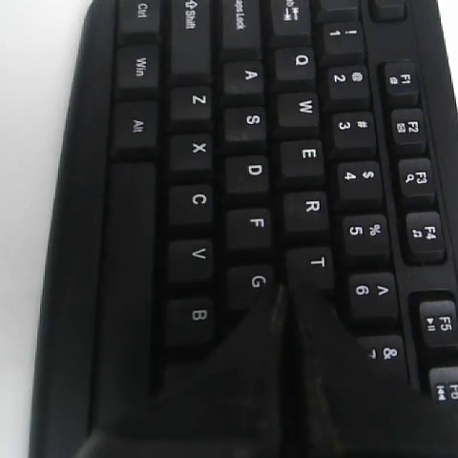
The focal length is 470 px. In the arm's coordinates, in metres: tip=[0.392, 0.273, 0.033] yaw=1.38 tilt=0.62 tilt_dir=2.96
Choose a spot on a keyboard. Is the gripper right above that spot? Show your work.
Keyboard: pixel (257, 145)
Spot straight below the gripper: (286, 341)
Offset right in the image ≈ -0.011 m
Offset up in the image ≈ 0.066 m
Image right, in the arm's axes = (cos(yaw), sin(yaw)) = (cos(1.38), sin(1.38)) = (0.190, 0.982)
Image up, in the arm's axes = (-sin(yaw), cos(yaw)) = (-0.982, 0.190)
Move = offset right × image right + offset up × image up = -0.011 × (0.190, 0.982) + 0.066 × (-0.982, 0.190) = (-0.067, 0.002) m
Target = tip + move = (0.392, 0.273) + (-0.067, 0.002) = (0.325, 0.275) m
Distance to move = √((-0.067)² + 0.002²) = 0.067 m
Lined up (within 0.02 m)? 0.067 ≥ 0.02, so no
